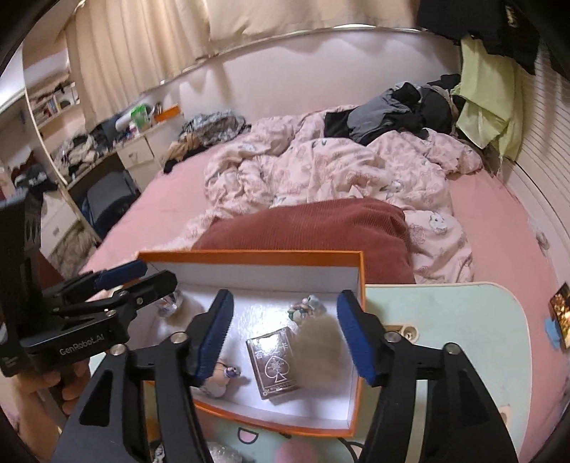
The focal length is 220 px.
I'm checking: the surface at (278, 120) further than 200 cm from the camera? no
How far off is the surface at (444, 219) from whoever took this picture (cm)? 34.8 cm
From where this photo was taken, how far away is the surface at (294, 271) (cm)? 18.4 cm
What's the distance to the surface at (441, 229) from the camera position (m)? 0.338 m
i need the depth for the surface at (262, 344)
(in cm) 16.8 cm
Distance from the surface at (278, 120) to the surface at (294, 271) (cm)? 105.6 cm
